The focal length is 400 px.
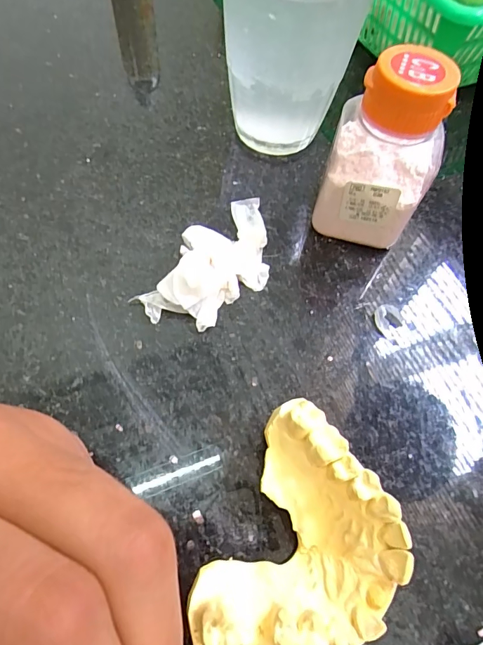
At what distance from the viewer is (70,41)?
10.31 inches

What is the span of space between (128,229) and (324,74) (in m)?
0.112

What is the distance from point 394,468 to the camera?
0.479 feet

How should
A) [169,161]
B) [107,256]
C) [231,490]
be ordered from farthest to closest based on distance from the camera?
[169,161] > [107,256] > [231,490]

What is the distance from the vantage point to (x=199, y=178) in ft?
0.685

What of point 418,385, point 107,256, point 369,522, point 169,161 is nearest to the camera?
point 369,522

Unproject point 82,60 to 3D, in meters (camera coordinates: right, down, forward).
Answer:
(-0.098, -0.162, 0.250)

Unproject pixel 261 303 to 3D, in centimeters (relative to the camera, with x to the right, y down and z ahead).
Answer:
(0.9, -0.8, 17.5)

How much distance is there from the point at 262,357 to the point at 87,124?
166 mm

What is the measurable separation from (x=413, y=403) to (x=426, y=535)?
0.046 metres

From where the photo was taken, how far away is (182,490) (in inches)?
5.45

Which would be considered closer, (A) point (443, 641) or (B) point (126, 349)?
(A) point (443, 641)

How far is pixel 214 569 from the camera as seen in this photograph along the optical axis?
0.373 feet

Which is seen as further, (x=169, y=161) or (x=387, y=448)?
(x=169, y=161)

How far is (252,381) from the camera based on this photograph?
15.8cm

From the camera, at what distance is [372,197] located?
0.165m

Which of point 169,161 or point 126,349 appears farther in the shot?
point 169,161

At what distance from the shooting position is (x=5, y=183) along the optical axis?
19.8 cm

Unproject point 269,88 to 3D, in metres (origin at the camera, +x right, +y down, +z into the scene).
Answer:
(0.013, -0.105, 0.183)

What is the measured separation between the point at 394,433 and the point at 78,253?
153 mm

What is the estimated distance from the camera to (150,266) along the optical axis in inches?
7.12

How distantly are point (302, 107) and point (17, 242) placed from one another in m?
0.146

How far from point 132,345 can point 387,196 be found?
0.119 metres
